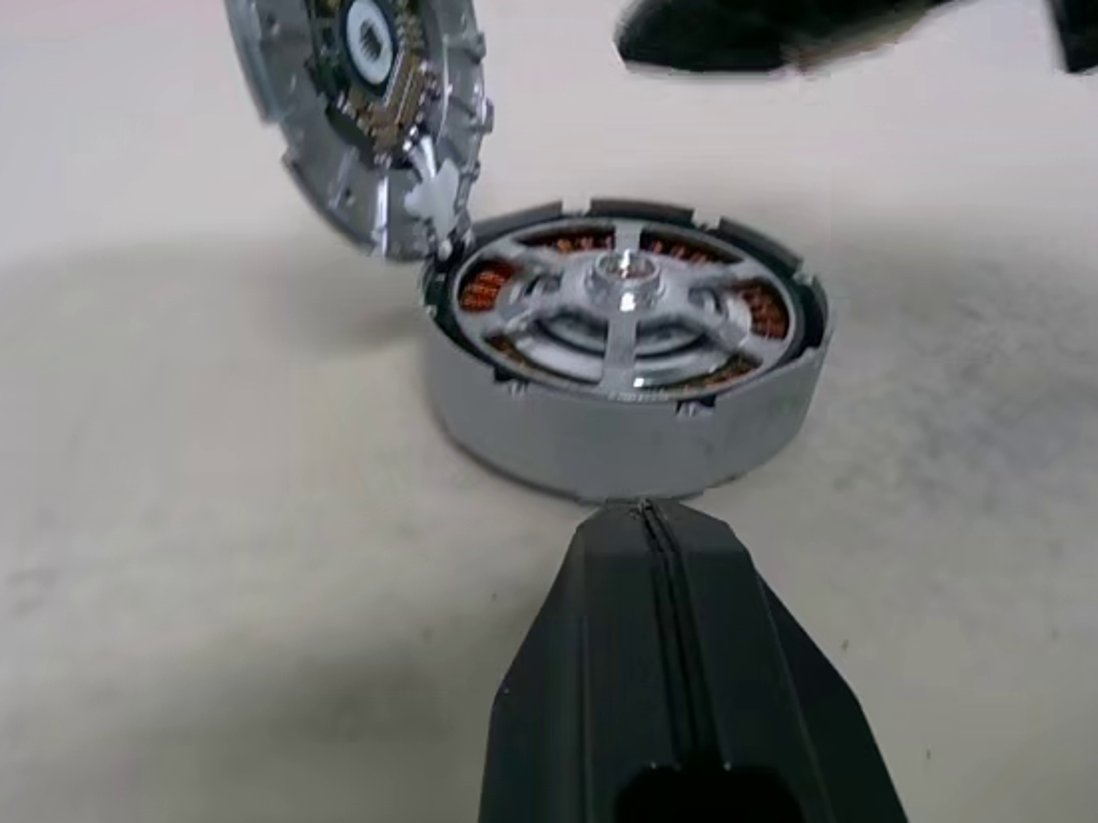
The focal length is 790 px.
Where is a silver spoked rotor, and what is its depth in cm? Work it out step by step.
Location: (612, 307)
Endpoints: (453, 308), (800, 308)
Apparent size = 800 - 453 = 347 px
Physical size ≈ 7.9 cm
Distance from the camera = focal length * physical size / apparent size = 790 * 7.9 / 347 = 18.0 cm
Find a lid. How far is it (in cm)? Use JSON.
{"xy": [365, 66], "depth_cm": 16.4}
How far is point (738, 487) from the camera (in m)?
0.17
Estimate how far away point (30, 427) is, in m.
0.17
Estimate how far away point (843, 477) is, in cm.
17.3
